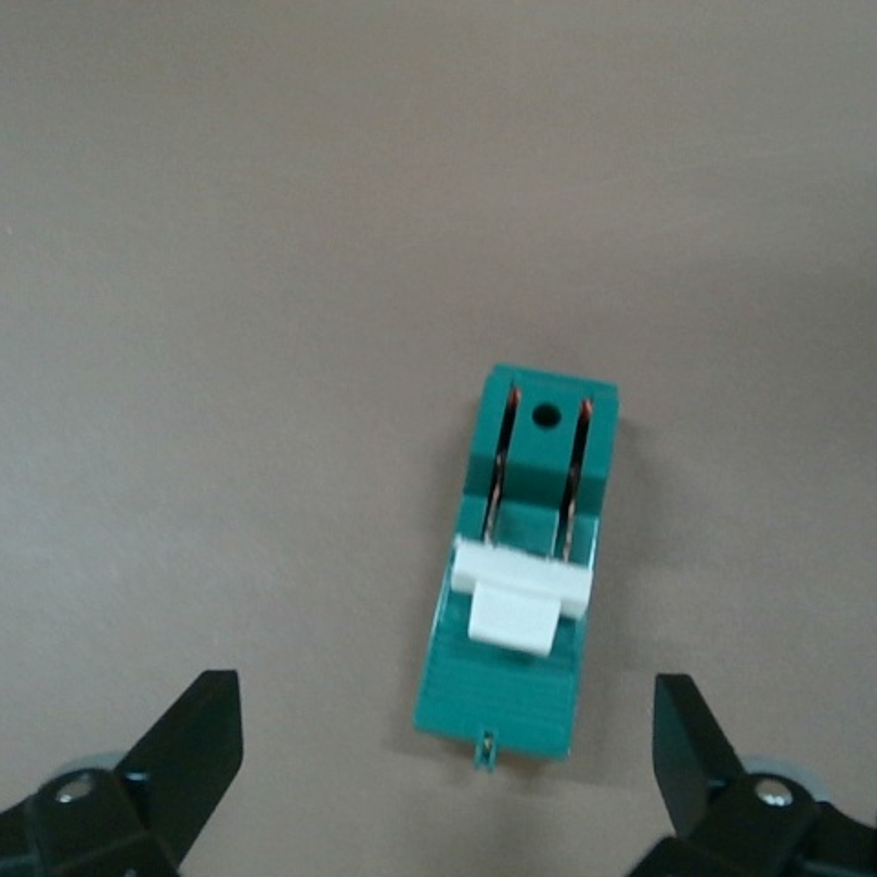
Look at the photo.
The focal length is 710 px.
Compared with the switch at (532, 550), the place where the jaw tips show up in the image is lower.
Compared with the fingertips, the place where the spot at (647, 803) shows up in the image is lower.
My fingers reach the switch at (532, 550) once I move 2 centimeters to the right, 3 centimeters up and 4 centimeters forward.
